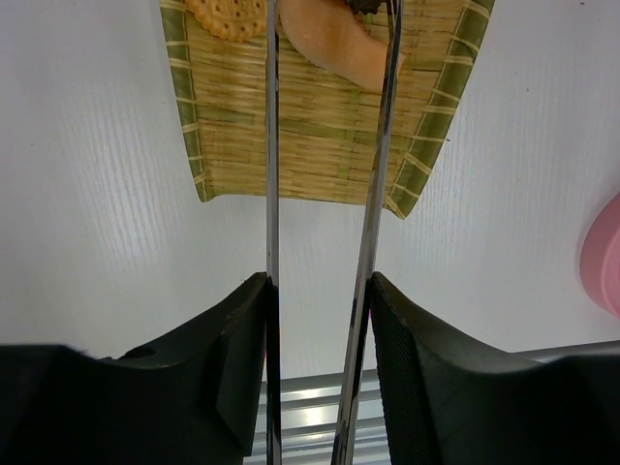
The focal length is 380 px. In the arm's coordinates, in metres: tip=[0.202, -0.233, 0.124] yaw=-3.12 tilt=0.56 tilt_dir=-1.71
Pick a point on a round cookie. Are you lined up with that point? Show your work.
Round cookie: pixel (233, 19)
Spot straight below the gripper: (302, 209)
Gap right in the picture ≈ -0.034 m
Gap up in the picture ≈ 0.110 m
Picture right, in the arm's axes = (cos(yaw), sin(yaw)) = (cos(-3.12), sin(-3.12)) = (-1.000, -0.022)
Picture up, in the arm's axes = (-sin(yaw), cos(yaw)) = (0.022, -1.000)
Move = gap right · picture right + gap up · picture up = -0.034 · (-1.000, -0.022) + 0.110 · (0.022, -1.000) = (0.036, -0.109) m
New position = tip + move = (0.202, -0.233) + (0.036, -0.109) = (0.238, -0.342) m
Length of the move = √(0.036² + (-0.109)²) = 0.115 m
Lined up (within 0.02 m)? 0.115 ≥ 0.02, so no
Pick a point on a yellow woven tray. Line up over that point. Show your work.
Yellow woven tray: pixel (327, 116)
Spot straight below the gripper: (302, 209)
Gap right in the picture ≈ 0.015 m
Gap up in the picture ≈ 0.061 m
Picture right, in the arm's axes = (cos(yaw), sin(yaw)) = (cos(-3.12), sin(-3.12)) = (-1.000, -0.022)
Picture up, in the arm's axes = (-sin(yaw), cos(yaw)) = (0.022, -1.000)
Move = gap right · picture right + gap up · picture up = 0.015 · (-1.000, -0.022) + 0.061 · (0.022, -1.000) = (-0.014, -0.061) m
New position = tip + move = (0.202, -0.233) + (-0.014, -0.061) = (0.188, -0.294) m
Length of the move = √((-0.014)² + (-0.061)²) = 0.063 m
Lined up to begin with (within 0.02 m)? 0.063 ≥ 0.02, so no
